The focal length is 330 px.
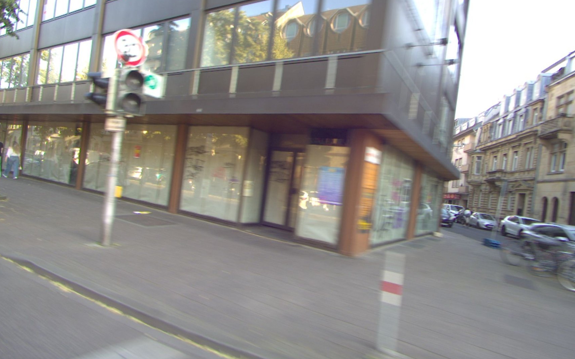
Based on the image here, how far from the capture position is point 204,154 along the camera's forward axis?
10147mm

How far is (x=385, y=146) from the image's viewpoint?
28.0 ft

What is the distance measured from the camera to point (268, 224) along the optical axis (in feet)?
32.0

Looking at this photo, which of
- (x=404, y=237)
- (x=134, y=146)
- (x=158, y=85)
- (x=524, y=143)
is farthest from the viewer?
(x=524, y=143)

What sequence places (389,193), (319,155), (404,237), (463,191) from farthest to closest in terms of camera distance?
(463,191) → (404,237) → (389,193) → (319,155)

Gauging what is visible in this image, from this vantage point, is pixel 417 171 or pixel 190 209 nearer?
pixel 190 209

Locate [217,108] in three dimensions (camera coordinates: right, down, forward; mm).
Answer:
(-1647, -1622, 7989)

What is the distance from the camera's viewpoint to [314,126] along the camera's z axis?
774 cm

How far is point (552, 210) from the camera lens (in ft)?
86.5

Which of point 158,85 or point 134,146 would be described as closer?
point 158,85

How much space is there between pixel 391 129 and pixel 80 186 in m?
12.9

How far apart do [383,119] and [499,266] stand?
19.8 ft

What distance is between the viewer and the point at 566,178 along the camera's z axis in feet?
82.2

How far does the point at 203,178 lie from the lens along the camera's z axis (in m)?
10.1

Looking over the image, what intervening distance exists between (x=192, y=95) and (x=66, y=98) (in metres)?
9.76

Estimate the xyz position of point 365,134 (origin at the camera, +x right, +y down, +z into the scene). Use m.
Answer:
(1.72, -0.94, 7.29)

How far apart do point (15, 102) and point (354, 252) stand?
54.3 ft

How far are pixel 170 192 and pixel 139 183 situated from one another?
174 centimetres

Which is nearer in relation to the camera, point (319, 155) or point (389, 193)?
point (319, 155)

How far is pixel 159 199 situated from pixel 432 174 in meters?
10.9

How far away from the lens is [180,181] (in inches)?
419

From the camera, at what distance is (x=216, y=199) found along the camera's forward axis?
9.75m

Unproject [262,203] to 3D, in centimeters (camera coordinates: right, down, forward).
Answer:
(-73, 70, 990)
